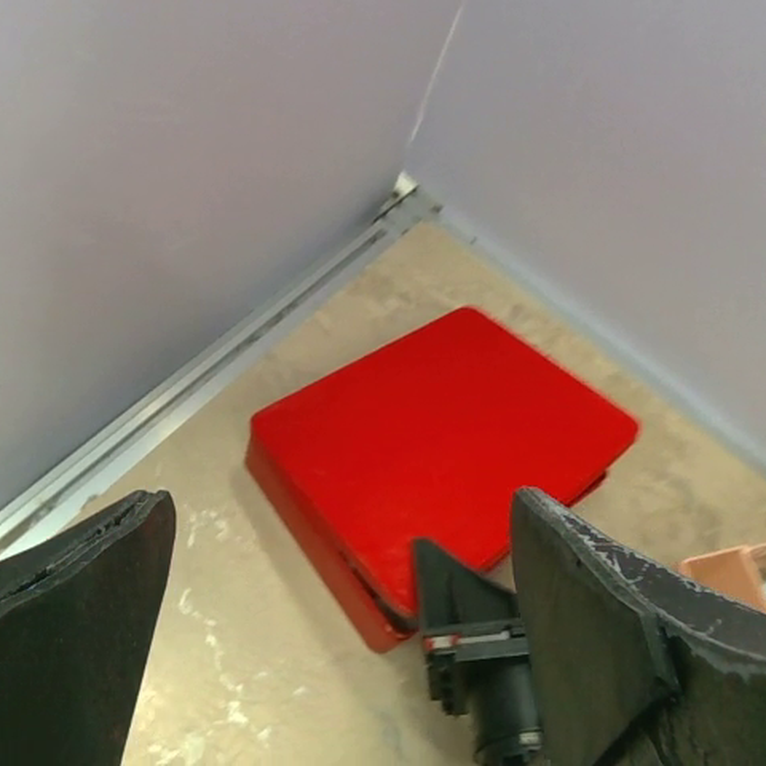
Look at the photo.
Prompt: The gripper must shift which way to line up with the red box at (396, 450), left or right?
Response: Looks like right.

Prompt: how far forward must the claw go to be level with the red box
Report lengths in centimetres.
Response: 24 cm.

